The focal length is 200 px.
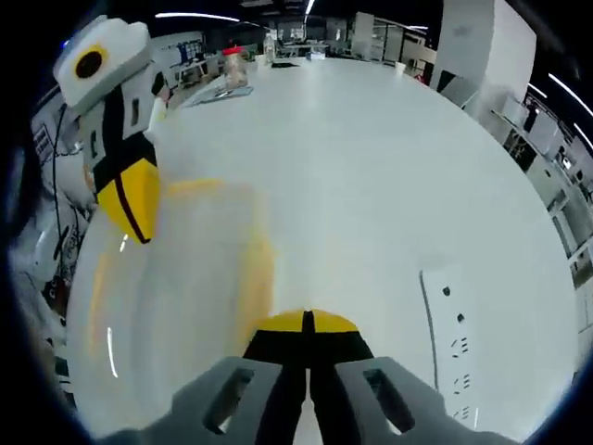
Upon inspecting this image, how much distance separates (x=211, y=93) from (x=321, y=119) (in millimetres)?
429

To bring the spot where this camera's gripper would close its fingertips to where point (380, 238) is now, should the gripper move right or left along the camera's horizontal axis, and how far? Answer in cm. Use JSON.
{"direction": "right", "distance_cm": 5.9}

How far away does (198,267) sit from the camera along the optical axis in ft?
0.52

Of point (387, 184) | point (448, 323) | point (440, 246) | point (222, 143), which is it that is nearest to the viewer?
point (448, 323)

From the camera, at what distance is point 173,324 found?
0.417 ft

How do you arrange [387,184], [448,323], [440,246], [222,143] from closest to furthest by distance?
[448,323] → [440,246] → [387,184] → [222,143]

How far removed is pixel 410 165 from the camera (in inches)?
9.62

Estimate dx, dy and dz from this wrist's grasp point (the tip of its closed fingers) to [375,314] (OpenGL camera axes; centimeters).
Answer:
(4.4, -1.5, -1.1)

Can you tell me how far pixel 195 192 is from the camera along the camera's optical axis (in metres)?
0.21

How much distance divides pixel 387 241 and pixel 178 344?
21.4 cm

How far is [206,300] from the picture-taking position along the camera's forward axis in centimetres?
14.2

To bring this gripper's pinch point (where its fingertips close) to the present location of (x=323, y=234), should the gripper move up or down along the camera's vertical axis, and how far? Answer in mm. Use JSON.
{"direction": "up", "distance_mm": 48}

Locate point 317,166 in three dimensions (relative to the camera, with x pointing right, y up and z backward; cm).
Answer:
(1.3, 7.4, -23.5)

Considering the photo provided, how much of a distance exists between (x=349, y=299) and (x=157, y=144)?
453 millimetres

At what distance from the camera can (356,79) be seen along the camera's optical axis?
55.1 centimetres

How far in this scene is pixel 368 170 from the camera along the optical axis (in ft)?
0.76

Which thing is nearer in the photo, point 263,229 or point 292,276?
point 292,276

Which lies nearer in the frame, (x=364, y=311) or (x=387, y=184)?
(x=364, y=311)

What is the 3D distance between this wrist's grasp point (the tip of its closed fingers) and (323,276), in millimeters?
33

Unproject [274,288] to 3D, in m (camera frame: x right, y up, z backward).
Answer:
(-0.026, -0.050, -0.151)

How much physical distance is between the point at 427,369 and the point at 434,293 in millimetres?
71

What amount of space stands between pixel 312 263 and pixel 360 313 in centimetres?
5.8

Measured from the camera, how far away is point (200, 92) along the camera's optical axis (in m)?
0.50

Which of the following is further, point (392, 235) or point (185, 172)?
point (185, 172)

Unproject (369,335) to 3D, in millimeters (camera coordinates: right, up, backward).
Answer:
(48, -84, -129)

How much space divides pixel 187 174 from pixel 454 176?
402 mm

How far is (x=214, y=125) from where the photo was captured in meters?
0.32
